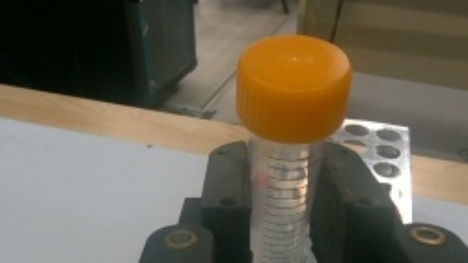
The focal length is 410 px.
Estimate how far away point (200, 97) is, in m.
1.992
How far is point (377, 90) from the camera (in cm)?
210.8
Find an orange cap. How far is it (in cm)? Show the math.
Position in the image: (293, 68)
Edge pixels: (237, 89), (349, 89)
Size in pixels = 349 - 237 = 112 px
Real size ≈ 1.7 cm
Depth = focal length · real size / size in pixels = 410 · 1.7 / 112 = 6.2 cm
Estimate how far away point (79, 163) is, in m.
0.388
